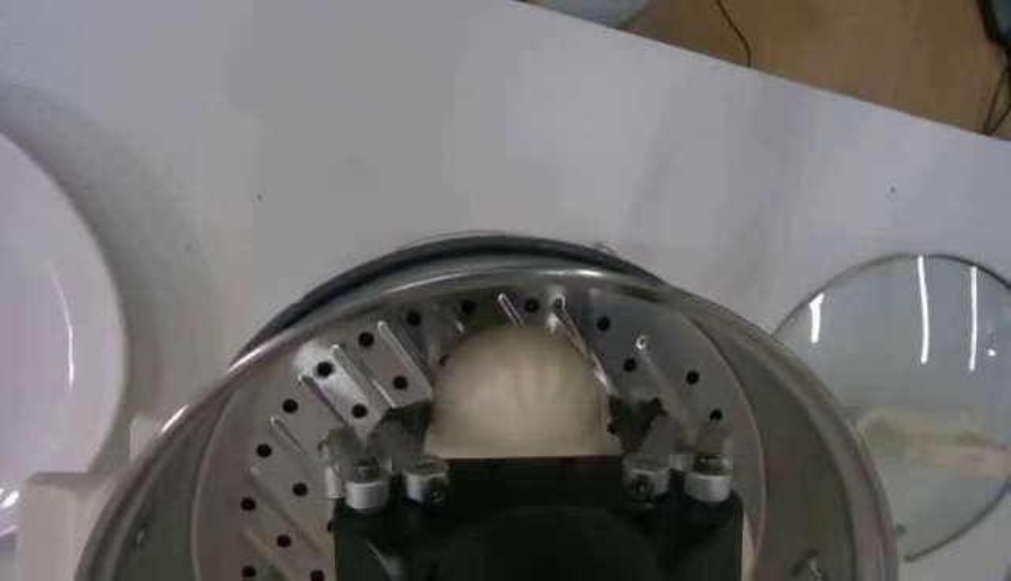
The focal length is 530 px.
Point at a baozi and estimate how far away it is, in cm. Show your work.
Pixel: (518, 379)
Edge pixels: (434, 392), (603, 389)
Size in pixels = √((603 - 434)² + (392 - 389)²) = 169 px
Physical size ≈ 7.9 cm
Distance = focal length × physical size / size in pixels = 530 × 7.9 / 169 = 24.8 cm
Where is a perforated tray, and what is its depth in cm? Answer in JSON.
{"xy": [300, 457], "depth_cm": 23.7}
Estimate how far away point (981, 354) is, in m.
0.441
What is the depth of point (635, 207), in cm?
38.7
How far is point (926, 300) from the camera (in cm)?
42.5
